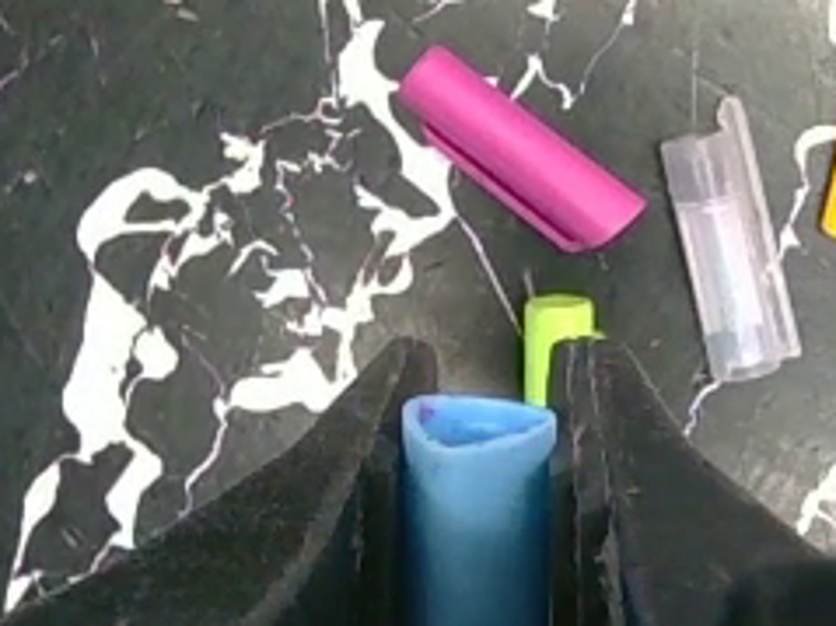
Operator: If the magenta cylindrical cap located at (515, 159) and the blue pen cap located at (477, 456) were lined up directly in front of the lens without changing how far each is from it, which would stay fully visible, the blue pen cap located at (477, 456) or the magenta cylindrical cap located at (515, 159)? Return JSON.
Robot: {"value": "the blue pen cap"}
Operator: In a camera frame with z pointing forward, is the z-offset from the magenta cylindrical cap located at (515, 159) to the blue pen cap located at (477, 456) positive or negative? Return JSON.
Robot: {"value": "negative"}
